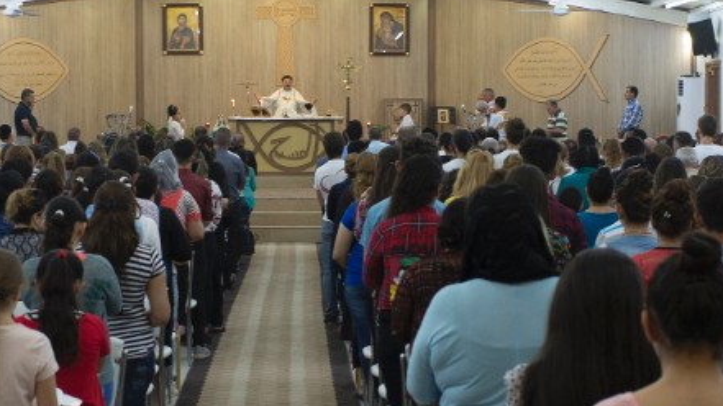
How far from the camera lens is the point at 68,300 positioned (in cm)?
564

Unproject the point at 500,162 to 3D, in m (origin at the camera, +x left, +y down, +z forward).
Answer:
(-0.84, -0.24, 9.97)

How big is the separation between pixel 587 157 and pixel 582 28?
831 inches

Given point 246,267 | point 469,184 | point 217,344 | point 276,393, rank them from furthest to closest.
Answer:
point 246,267 → point 217,344 → point 276,393 → point 469,184

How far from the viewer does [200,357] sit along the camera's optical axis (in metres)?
12.0

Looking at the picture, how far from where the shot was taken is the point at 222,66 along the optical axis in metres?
29.4

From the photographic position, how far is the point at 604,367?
3.50 meters

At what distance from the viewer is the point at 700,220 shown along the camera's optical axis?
585cm

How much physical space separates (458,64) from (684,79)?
13.2 ft

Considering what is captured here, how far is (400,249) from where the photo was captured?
6365mm

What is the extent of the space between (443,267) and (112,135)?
39.2 ft

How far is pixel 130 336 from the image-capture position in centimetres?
703

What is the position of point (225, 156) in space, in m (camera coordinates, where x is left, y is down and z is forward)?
(1.20, -0.41, 14.29)

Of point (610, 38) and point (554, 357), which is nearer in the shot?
point (554, 357)

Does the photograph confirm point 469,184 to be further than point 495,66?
No

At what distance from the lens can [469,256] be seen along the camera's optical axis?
4400 millimetres

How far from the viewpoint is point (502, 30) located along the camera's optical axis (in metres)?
29.9

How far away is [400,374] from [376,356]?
2.87 feet

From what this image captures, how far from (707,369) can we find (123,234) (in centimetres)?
448

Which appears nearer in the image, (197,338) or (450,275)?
(450,275)

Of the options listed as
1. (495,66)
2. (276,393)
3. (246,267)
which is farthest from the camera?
(495,66)

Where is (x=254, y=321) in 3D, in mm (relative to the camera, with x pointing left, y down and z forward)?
(930, 1036, 14159)

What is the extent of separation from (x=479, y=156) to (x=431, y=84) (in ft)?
75.9
